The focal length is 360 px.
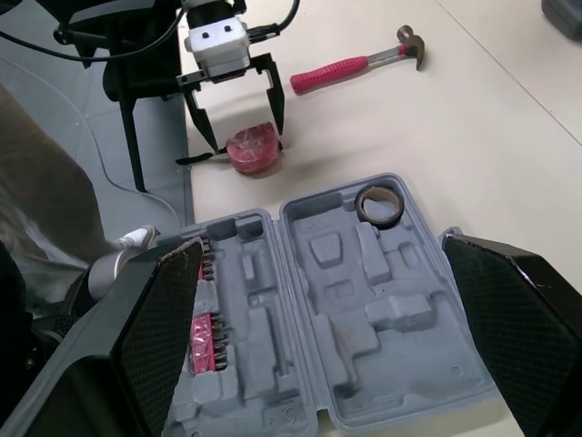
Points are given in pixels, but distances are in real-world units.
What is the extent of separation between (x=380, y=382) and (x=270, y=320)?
0.312 ft

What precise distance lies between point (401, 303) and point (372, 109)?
24.3 centimetres

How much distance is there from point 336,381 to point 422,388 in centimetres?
6.0

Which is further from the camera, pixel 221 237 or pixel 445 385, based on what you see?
pixel 221 237

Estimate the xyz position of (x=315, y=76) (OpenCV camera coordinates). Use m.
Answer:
(0.030, -0.180, 0.451)

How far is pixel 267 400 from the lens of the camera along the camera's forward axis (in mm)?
259

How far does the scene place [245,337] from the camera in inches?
11.24

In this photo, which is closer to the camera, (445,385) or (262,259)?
(445,385)

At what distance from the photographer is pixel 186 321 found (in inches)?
3.40

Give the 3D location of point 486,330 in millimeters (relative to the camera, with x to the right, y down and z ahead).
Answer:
(45, 26, 82)

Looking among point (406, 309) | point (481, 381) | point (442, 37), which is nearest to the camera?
point (481, 381)

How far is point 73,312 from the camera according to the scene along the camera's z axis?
33.7 centimetres

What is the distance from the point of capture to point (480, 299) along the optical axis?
0.275 ft

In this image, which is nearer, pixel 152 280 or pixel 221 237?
pixel 152 280

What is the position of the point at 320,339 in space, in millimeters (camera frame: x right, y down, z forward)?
(22, 93, 271)

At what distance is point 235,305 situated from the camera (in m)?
0.304

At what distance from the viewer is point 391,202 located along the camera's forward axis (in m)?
0.336

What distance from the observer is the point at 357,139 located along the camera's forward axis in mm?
398

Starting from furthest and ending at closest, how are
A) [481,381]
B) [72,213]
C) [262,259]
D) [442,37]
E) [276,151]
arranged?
[72,213]
[442,37]
[276,151]
[262,259]
[481,381]

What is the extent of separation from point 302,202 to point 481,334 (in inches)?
10.41

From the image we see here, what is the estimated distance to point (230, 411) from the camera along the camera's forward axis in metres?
0.259

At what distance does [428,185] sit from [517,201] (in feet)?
0.260

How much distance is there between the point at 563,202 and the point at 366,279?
0.638ft
